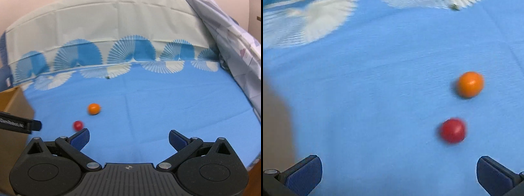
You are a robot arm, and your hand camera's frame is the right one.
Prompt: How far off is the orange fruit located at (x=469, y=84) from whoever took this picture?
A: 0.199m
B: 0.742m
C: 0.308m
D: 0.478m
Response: C: 0.308m

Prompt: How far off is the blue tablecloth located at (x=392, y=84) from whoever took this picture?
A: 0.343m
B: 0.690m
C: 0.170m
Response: A: 0.343m

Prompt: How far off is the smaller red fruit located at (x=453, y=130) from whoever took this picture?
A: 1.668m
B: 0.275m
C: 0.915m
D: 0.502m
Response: B: 0.275m

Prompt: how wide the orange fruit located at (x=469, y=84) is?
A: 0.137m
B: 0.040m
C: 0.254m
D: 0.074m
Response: B: 0.040m

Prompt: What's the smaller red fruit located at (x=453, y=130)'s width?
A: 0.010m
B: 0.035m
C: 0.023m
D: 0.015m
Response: B: 0.035m

